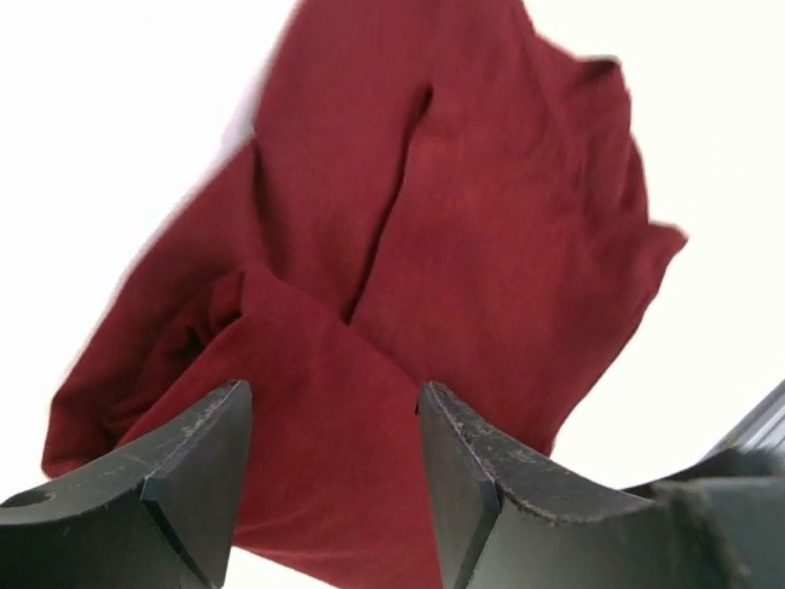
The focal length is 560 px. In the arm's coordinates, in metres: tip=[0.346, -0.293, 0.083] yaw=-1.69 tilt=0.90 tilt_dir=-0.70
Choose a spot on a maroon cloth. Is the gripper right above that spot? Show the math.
Maroon cloth: pixel (429, 211)
Where the gripper would land: (272, 364)
Gap right in the image ~ 0.079 m
Gap up in the image ~ 0.050 m
Image right, in the arm's axes = (cos(yaw), sin(yaw)) = (cos(-1.69), sin(-1.69)) = (-0.119, -0.993)
Image up, in the arm's axes = (-sin(yaw), cos(yaw)) = (0.993, -0.119)
Move = gap right * image right + gap up * image up = 0.079 * (-0.119, -0.993) + 0.050 * (0.993, -0.119) = (0.040, -0.084) m
Target = tip + move = (0.346, -0.293) + (0.040, -0.084) = (0.386, -0.377) m
Length of the move = sqrt(0.040**2 + (-0.084)**2) = 0.093 m
Lined up (within 0.02 m)? 0.093 >= 0.02, so no
